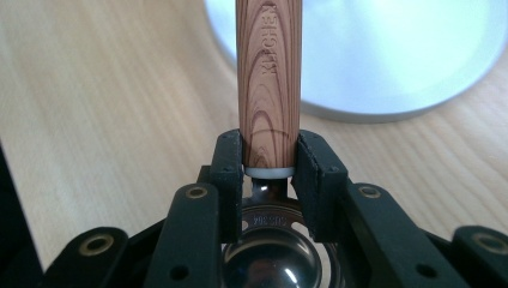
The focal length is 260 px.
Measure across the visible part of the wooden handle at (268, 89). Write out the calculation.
Real span ≈ 2.2 cm
Edge pixels: (239, 89), (298, 89)
Apparent span = 298 - 239 = 59 px
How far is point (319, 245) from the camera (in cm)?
8.5
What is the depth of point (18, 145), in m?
0.154
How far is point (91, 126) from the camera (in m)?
0.158
